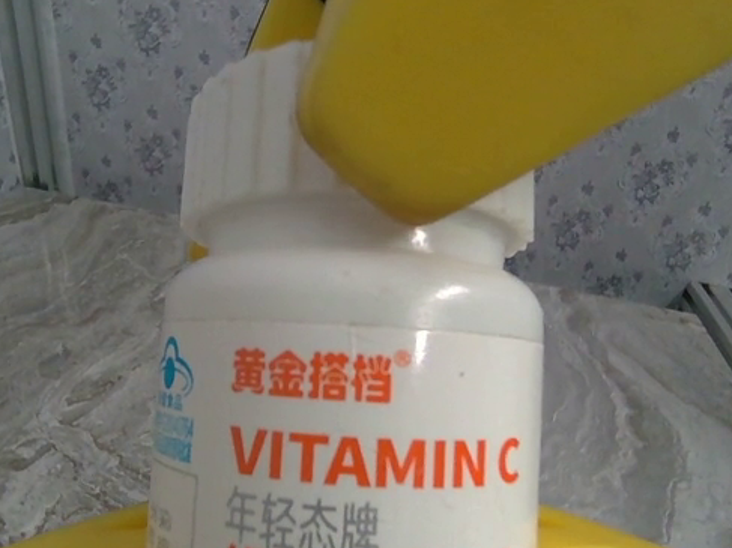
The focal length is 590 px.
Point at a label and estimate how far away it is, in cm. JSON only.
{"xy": [344, 502], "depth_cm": 4.8}
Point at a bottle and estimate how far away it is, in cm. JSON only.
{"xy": [347, 418], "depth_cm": 4.9}
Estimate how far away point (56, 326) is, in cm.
43.7
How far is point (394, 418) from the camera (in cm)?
4.9
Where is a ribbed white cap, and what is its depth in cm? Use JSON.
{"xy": [247, 152], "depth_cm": 5.7}
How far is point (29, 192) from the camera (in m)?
0.615
